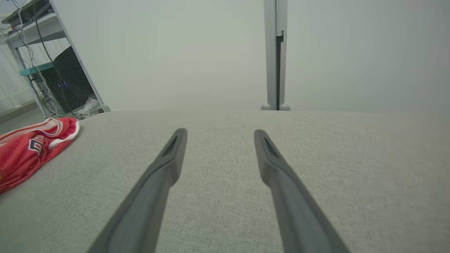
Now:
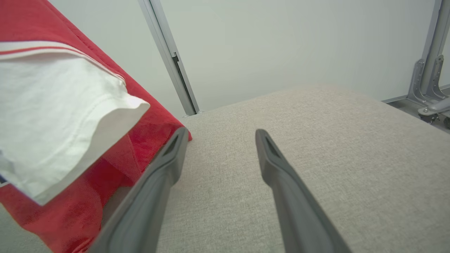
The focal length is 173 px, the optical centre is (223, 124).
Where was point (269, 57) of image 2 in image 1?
[403, 62]
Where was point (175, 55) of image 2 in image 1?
[281, 34]
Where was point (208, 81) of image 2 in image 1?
[308, 73]
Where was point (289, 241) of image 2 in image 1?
on the gripper
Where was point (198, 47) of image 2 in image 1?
[312, 30]
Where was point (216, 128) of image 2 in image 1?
[340, 144]
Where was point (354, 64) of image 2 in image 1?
out of view
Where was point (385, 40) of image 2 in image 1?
out of view
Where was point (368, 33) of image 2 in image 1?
out of view
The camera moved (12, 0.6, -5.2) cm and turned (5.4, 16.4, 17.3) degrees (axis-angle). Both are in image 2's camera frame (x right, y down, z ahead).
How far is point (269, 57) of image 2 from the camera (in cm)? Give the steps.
In image 1: (403, 62)
Lens distortion: too large to triangulate
Depth ≈ 66.7 cm
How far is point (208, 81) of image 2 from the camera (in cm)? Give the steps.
In image 1: (308, 73)
Lens distortion: small
Without the rotation = (308, 73) rotated by (-5.4, -16.4, -17.3) degrees = (238, 80)
Shift in x = 238 − 208 = 30 px
Pixels from centre = 238 − 223 = 15 px
Depth = (focal length × move right − pixels from centre × move ahead) / shift = (173 × 12 − 15 × (-5.2)) / 30 = (2076 − (-78)) / 30 = 2154 / 30 = 71.8 cm
